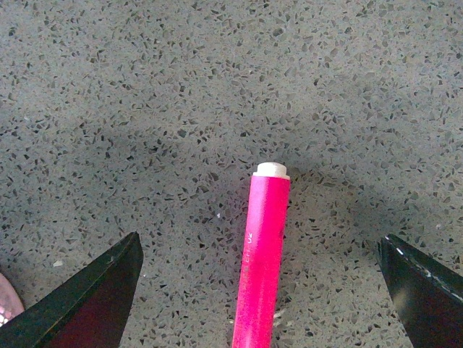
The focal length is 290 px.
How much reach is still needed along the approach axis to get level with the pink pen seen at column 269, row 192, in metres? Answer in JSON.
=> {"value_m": 0.013}
